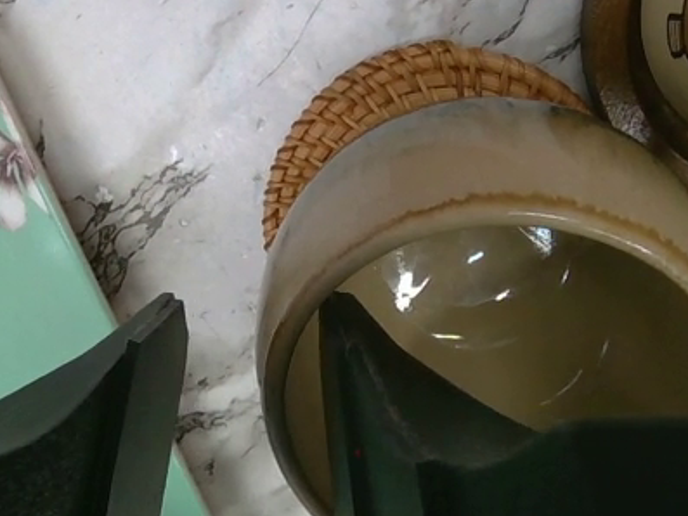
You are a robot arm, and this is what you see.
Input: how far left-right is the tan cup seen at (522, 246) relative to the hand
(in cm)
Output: 7.2 centimetres to the right, roughly.
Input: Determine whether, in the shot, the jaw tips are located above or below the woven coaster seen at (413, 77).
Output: The jaw tips appear below the woven coaster seen at (413, 77) in the shot.
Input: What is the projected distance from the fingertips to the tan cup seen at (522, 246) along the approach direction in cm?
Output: I'd say 3.0 centimetres.
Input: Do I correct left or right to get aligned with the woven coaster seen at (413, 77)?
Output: Right for the woven coaster seen at (413, 77).
